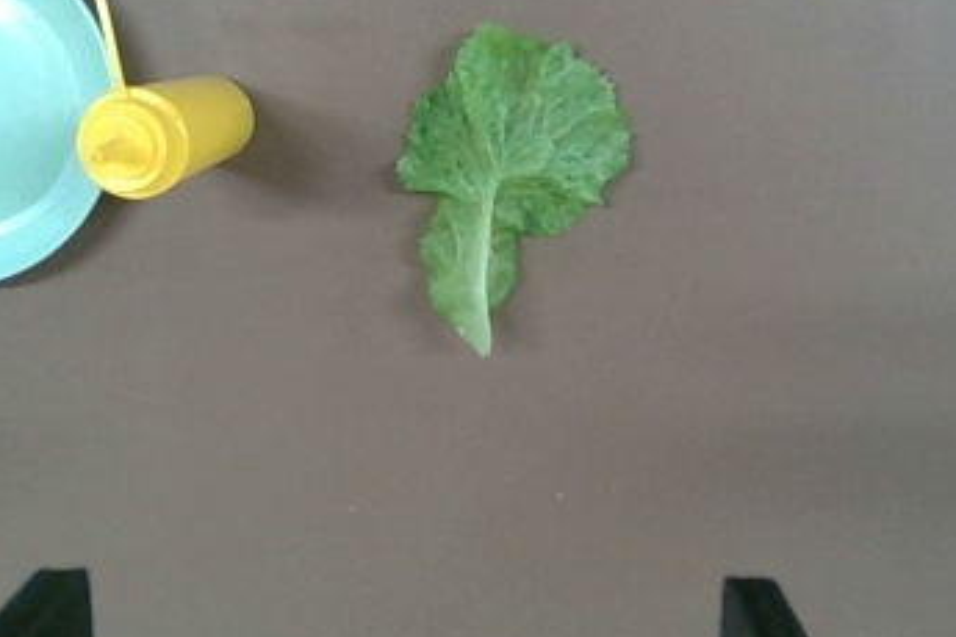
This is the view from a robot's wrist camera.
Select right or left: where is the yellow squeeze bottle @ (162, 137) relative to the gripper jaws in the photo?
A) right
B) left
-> B
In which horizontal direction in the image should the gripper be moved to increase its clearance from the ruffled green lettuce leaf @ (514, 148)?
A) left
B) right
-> A
